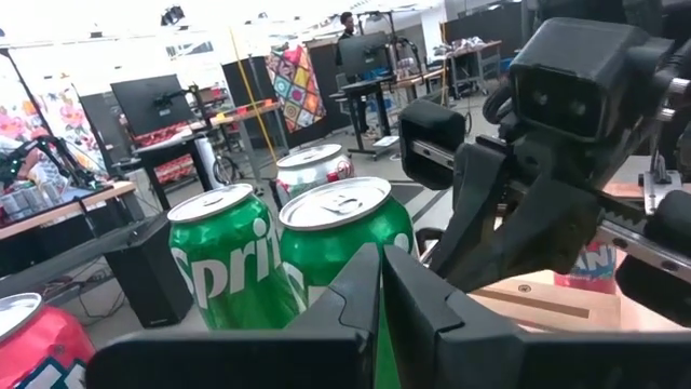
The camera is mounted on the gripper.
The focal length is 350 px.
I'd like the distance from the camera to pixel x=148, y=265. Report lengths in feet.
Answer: 6.4ft.
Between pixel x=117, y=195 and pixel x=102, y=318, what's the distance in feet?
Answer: 2.7ft.
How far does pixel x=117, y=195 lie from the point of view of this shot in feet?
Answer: 7.4ft.
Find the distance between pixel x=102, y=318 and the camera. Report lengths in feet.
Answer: 7.5ft.
